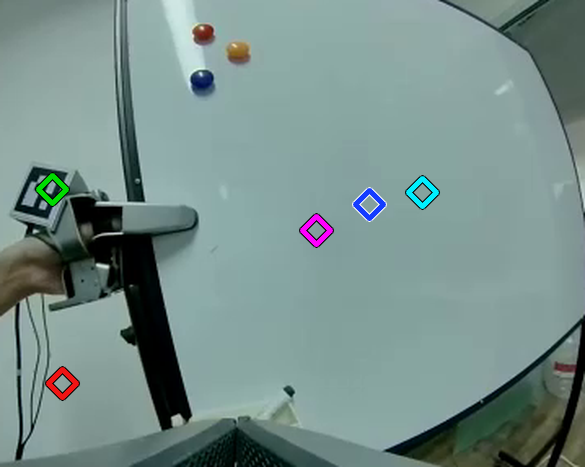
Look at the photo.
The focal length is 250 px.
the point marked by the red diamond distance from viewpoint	21 inches
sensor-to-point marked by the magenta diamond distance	12 inches
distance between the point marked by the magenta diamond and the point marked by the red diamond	40 inches
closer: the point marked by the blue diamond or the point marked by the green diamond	the point marked by the green diamond
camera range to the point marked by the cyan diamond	14 inches
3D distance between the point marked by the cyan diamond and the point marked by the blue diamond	4 inches
